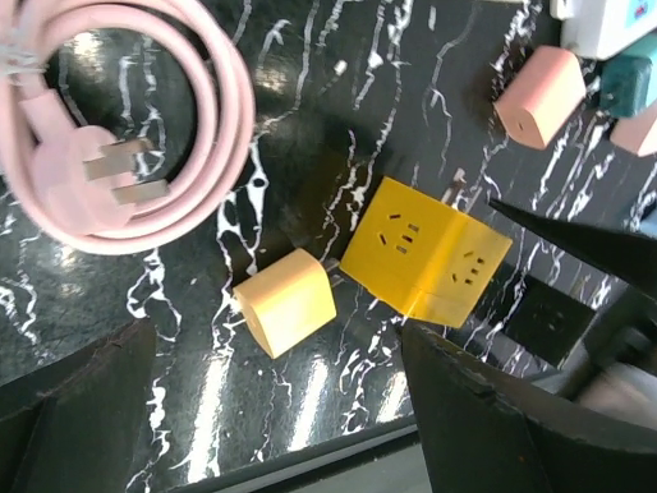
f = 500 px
Query: After a 180-degree roll of the camera about its lens axis, is the small yellow plug near x=288, y=302 pictured to the left or right of the teal plug near x=637, y=77?
[A] left
[B] right
Result: B
Query: If I draw an arrow from the gripper to the teal plug near x=637, y=77, does it point left or right?
[A] right
[B] left
Result: A
